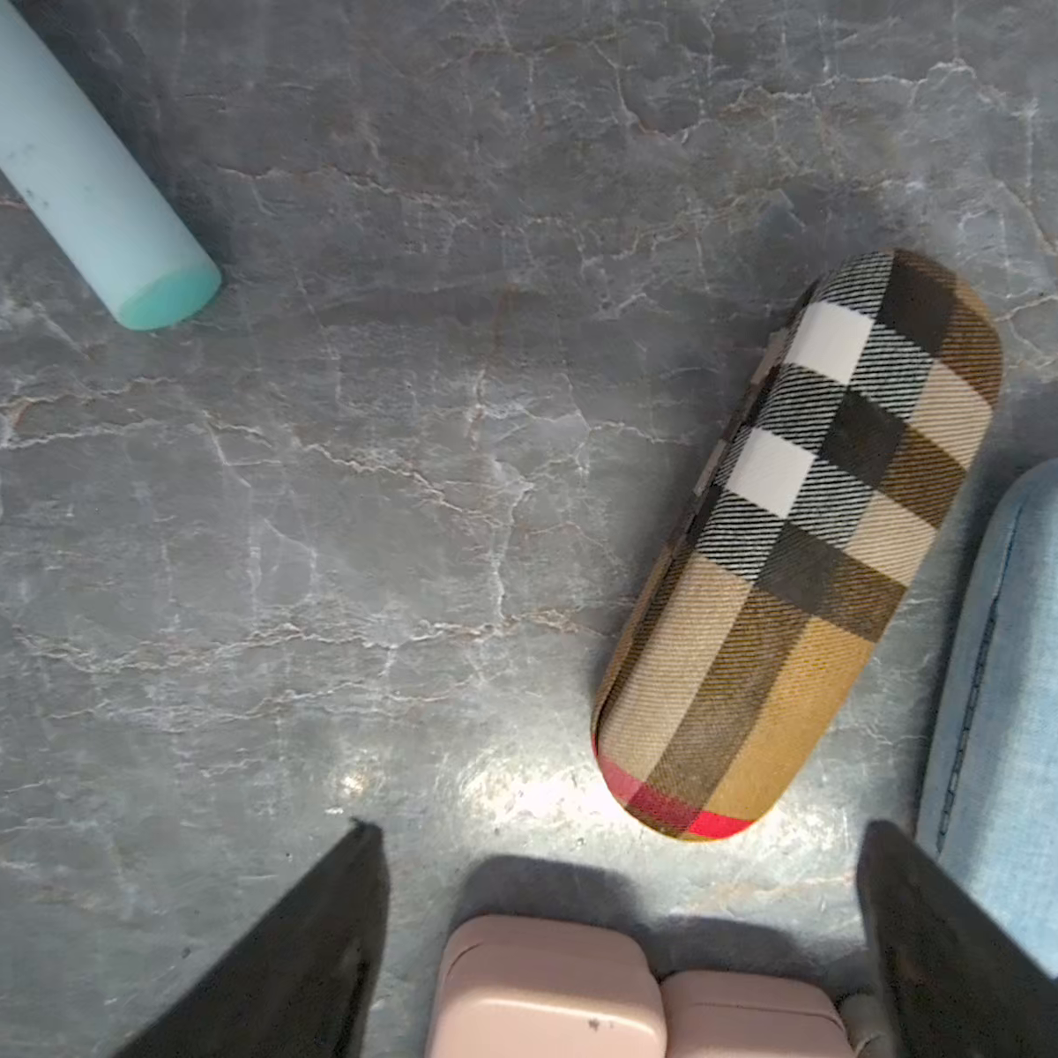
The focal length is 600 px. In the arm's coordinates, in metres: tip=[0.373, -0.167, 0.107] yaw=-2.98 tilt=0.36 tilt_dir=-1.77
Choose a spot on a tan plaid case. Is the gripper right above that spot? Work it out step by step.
Tan plaid case: at (799, 548)
Going straight down, the gripper lands at: (570, 654)
Error right in the image ≈ 0.055 m
Error up in the image ≈ 0.037 m
Image right, in the arm's axes = (cos(yaw), sin(yaw)) = (cos(-2.98), sin(-2.98)) = (-0.987, -0.161)
Image up, in the arm's axes = (-sin(yaw), cos(yaw)) = (0.161, -0.987)
Move = error right * image right + error up * image up = 0.055 * (-0.987, -0.161) + 0.037 * (0.161, -0.987) = (-0.048, -0.045) m
Target = tip + move = (0.373, -0.167) + (-0.048, -0.045) = (0.325, -0.212) m
Length of the move = sqrt((-0.048)^2 + (-0.045)^2) = 0.066 m
Lined up (within 0.02 m)? 0.066 >= 0.02, so no
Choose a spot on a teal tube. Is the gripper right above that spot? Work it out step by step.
Teal tube: at (58, 165)
Going straight down, the gripper lands at: (570, 654)
Error right in the image ≈ -0.112 m
Error up in the image ≈ 0.119 m
Image right, in the arm's axes = (cos(yaw), sin(yaw)) = (cos(-2.98), sin(-2.98)) = (-0.987, -0.161)
Image up, in the arm's axes = (-sin(yaw), cos(yaw)) = (0.161, -0.987)
Move = error right * image right + error up * image up = -0.112 * (-0.987, -0.161) + 0.119 * (0.161, -0.987) = (0.130, -0.099) m
Target = tip + move = (0.373, -0.167) + (0.130, -0.099) = (0.503, -0.266) m
Length of the move = sqrt(0.130^2 + (-0.099)^2) = 0.163 m
Lined up (within 0.02 m)? 0.163 >= 0.02, so no
